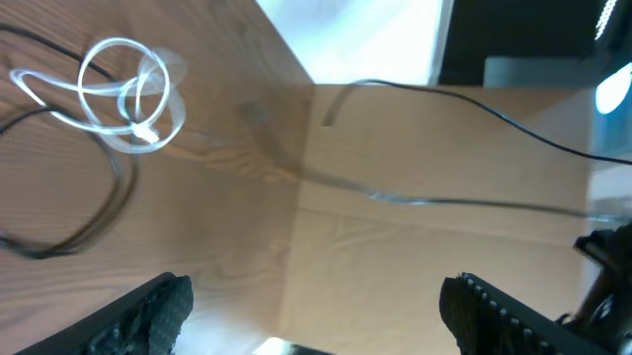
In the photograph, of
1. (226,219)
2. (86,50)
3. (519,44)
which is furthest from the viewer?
(519,44)

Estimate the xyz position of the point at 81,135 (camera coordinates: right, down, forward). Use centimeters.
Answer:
(-25.5, -4.6, 34.2)

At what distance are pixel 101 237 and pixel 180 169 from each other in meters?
0.152

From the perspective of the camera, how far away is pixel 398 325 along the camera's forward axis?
906 millimetres

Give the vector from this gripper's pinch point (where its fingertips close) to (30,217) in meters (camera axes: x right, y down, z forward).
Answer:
(-0.274, 0.004, 0.208)

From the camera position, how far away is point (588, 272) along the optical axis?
789mm

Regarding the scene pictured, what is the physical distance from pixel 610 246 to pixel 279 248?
0.753m

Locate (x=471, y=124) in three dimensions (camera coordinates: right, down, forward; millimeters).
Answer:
(433, -151, 902)

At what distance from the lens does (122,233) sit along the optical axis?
40.7 centimetres

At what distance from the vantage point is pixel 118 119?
38.1 centimetres

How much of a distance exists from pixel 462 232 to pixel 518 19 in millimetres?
529

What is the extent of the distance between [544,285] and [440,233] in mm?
278

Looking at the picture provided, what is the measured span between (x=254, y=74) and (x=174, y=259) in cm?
40.2

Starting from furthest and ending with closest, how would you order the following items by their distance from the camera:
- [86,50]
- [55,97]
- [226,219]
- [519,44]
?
[519,44]
[226,219]
[86,50]
[55,97]

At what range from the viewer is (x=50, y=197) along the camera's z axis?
1.045 feet

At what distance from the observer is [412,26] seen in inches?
27.32

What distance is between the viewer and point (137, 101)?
405mm

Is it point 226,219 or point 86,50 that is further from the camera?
point 226,219

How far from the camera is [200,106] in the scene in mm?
525

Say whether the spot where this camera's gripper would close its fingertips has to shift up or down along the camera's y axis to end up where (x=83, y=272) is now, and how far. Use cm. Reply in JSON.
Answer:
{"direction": "down", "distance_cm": 7.4}

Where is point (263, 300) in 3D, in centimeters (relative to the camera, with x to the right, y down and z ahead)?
(-14.8, 32.9, 86.1)

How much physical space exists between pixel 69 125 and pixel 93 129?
0.085ft

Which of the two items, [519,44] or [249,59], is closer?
[249,59]

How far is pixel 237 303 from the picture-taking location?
0.726 metres

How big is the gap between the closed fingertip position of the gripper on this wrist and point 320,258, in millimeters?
925

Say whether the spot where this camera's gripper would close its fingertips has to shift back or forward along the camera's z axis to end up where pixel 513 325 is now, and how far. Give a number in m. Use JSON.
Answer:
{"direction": "back", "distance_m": 0.027}
